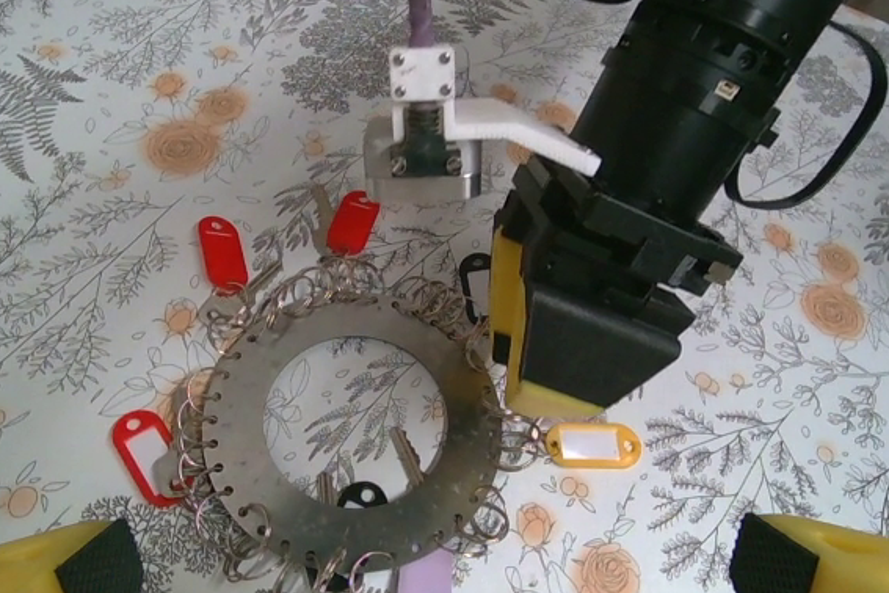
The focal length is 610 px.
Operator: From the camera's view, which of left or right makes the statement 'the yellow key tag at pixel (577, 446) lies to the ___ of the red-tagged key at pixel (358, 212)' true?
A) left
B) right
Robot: B
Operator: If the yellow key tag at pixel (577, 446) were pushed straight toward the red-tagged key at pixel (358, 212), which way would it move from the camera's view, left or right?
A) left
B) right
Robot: A
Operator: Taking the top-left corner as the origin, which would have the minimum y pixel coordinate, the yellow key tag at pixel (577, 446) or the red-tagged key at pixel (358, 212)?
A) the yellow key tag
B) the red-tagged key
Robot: B
